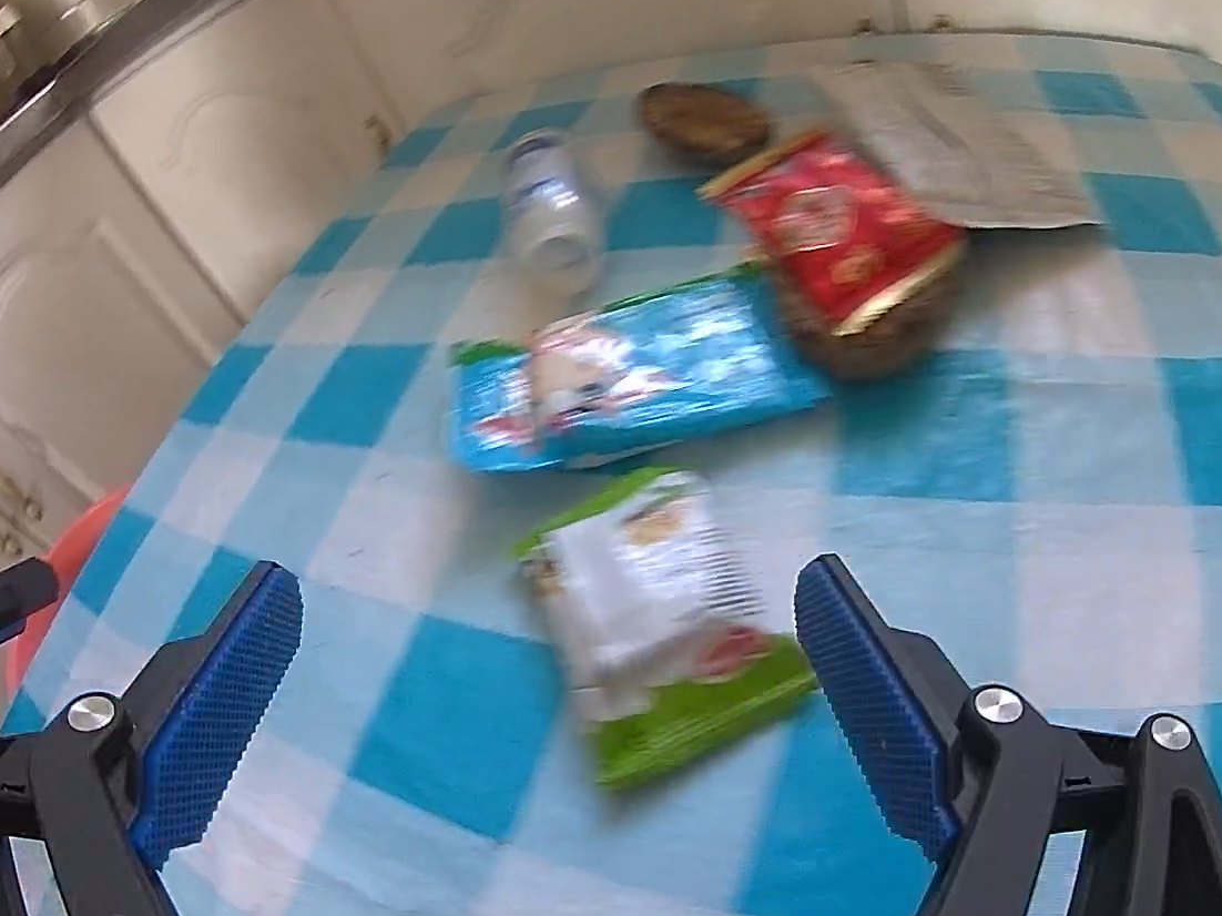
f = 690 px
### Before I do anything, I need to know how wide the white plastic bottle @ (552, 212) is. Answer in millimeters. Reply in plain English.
From the image, the width of the white plastic bottle @ (552, 212) is estimated at 38 millimeters.

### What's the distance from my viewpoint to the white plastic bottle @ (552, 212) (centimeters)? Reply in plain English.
The range from the camera to the white plastic bottle @ (552, 212) is 25.7 centimeters.

